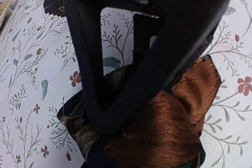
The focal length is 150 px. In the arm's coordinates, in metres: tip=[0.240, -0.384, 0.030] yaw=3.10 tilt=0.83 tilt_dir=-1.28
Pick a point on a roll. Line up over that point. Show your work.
Roll: at (163, 129)
Spot straight below the gripper: (125, 152)
Error right in the image: about 0.034 m
Error up in the image: about 0.019 m
Image right, in the arm's axes = (cos(yaw), sin(yaw)) = (cos(3.10), sin(3.10)) = (-0.999, 0.042)
Image up, in the arm's axes = (-sin(yaw), cos(yaw)) = (-0.042, -0.999)
Move = error right * image right + error up * image up = 0.034 * (-0.999, 0.042) + 0.019 * (-0.042, -0.999) = (-0.035, -0.018) m
New position = tip + move = (0.240, -0.384) + (-0.035, -0.018) = (0.205, -0.402) m
Length of the move = sqrt((-0.035)^2 + (-0.018)^2) = 0.039 m
Lined up to begin with (within 0.02 m)? 0.039 >= 0.02, so no
